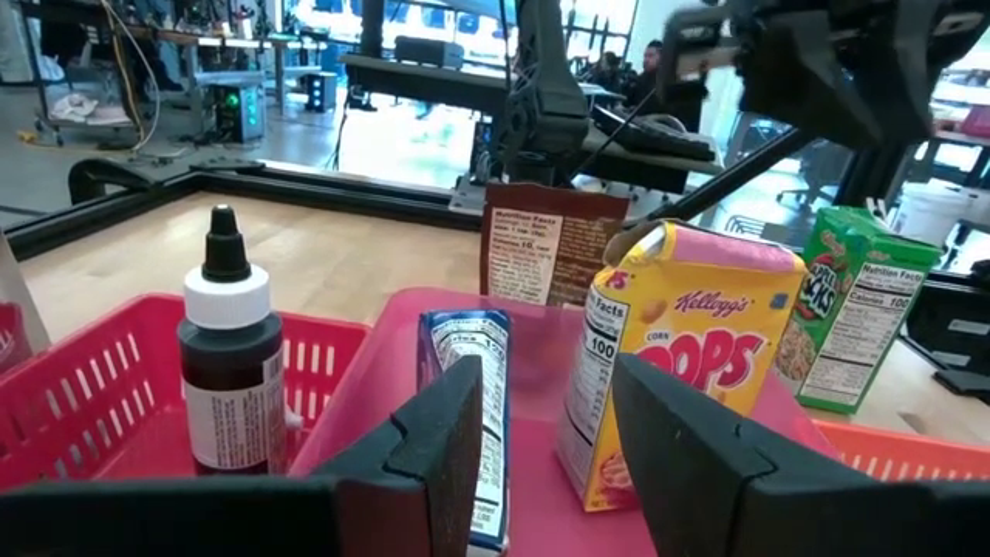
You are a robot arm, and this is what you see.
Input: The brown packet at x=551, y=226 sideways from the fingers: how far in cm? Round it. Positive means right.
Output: 2
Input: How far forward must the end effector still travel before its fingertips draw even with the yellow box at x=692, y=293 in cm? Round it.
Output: 8
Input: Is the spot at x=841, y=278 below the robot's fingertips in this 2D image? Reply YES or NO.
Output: NO
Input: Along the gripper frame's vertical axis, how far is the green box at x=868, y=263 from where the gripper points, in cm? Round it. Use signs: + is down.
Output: 3
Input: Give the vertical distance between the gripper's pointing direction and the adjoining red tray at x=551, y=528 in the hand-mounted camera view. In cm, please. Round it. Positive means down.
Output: 12
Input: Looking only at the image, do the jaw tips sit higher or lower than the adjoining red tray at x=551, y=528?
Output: higher
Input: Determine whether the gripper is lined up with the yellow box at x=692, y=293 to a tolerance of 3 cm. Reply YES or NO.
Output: NO
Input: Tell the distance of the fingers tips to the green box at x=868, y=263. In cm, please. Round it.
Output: 28
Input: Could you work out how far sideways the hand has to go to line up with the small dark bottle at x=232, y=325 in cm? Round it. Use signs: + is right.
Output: -10
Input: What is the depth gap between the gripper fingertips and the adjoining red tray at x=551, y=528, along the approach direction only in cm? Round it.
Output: 7
